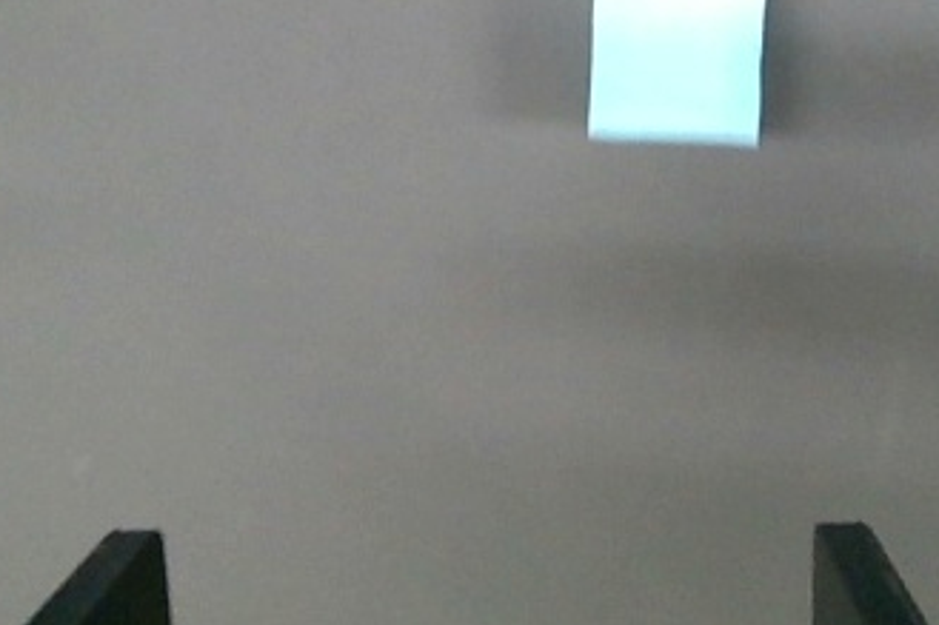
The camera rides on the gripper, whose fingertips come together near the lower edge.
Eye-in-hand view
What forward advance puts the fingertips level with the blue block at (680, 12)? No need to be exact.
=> about 23 cm
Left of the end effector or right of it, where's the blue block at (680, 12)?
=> right
